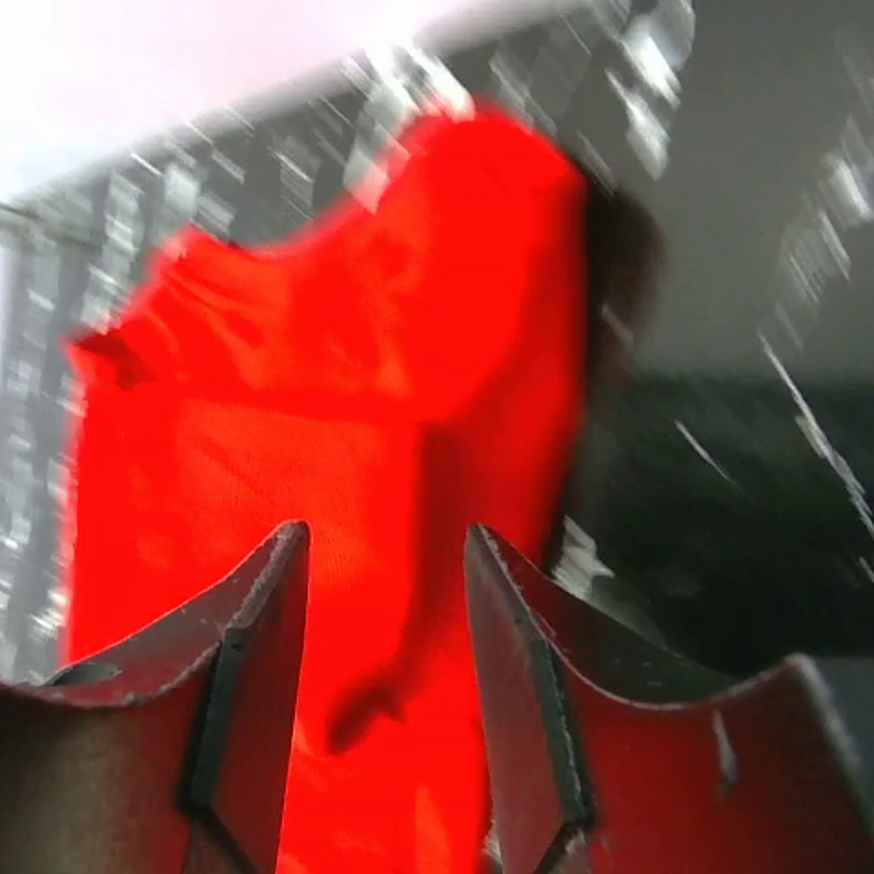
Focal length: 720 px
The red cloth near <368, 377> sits 6 cm from the gripper's fingertips.
